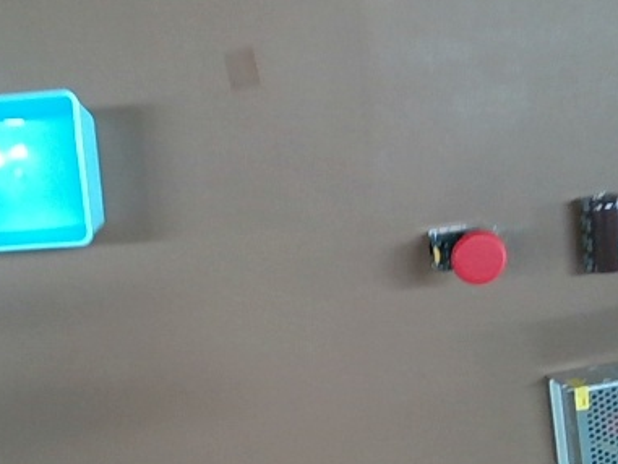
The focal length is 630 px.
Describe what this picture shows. A brownish-grey surface holds an open bright blue container at the left, a small item with a red top right of center, a dark object at the right edge, and a metal box with a perforated panel in the lower right corner.
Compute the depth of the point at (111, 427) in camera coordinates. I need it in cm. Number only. 52.1
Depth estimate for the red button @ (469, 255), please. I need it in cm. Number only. 45.8
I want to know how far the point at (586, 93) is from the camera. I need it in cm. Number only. 53.1
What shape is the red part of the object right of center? The red part is round.
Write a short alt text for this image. A few scattered objects, including a blue bin and a red-topped part, on a plain brownish surface.
